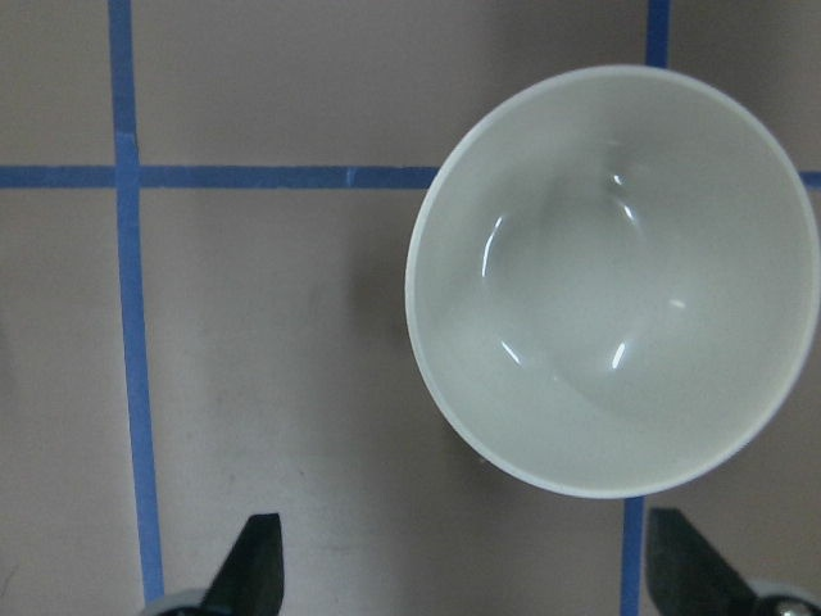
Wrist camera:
- Estimate the sideways and vertical offset of the bowl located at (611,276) from the gripper's line of sight. [millimetres]
- Right by 76 millimetres and up by 60 millimetres.
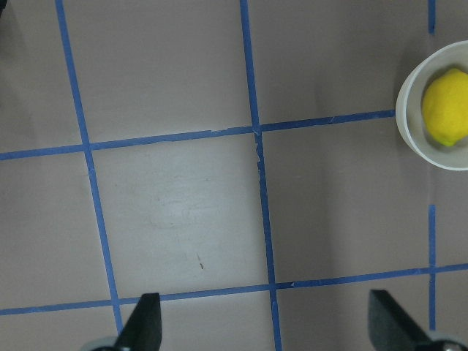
- Estimate the sideways and vertical offset of the lemon from the gripper's line of sight. [millimetres]
- Right by 250 millimetres and up by 127 millimetres.
